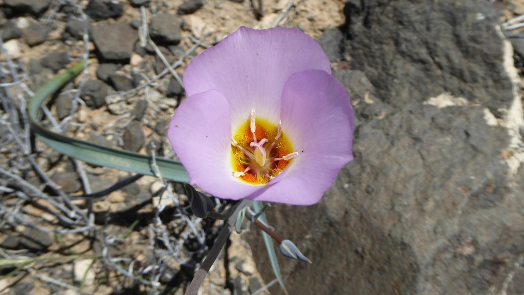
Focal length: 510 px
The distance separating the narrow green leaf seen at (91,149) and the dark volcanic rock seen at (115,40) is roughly 6.0 cm.
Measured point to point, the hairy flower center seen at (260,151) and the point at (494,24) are 9.0 cm apart.
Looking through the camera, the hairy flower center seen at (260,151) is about 14.6 cm away.
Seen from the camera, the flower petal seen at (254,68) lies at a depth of 13.5 cm.
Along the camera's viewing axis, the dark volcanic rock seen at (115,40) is 20.7 cm out.
